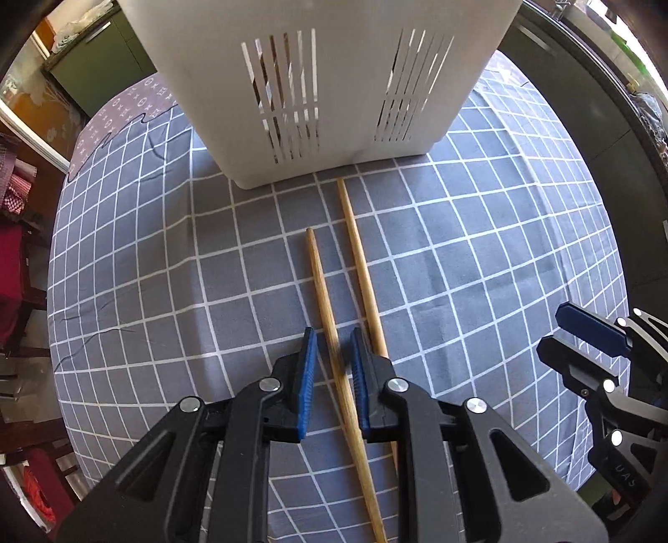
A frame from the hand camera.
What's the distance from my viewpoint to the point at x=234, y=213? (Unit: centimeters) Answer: Roughly 14.2 cm
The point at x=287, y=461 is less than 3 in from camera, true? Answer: No
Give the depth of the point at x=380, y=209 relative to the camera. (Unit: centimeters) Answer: Roughly 14.4 cm
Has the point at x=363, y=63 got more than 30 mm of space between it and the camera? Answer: Yes
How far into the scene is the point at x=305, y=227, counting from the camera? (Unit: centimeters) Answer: Roughly 14.1 cm
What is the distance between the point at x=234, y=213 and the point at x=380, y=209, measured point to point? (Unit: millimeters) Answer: Roughly 86 mm
